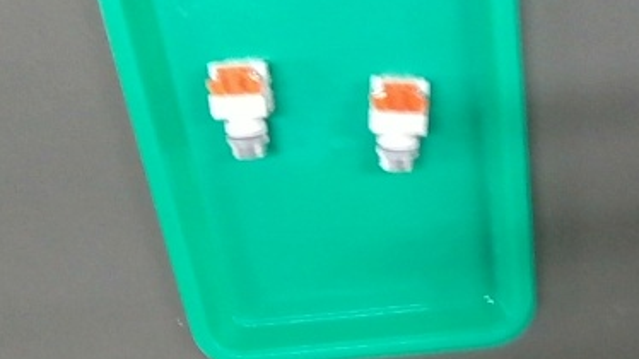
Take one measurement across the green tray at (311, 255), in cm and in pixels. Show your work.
Real size ~ 26.4 cm
Opposite edges: (139, 149), (521, 94)
Size in the image = sqrt((521 - 139)**2 + (149 - 94)**2) = 386 px
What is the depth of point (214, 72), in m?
0.442
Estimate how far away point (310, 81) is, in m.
0.465
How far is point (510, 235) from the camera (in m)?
0.479
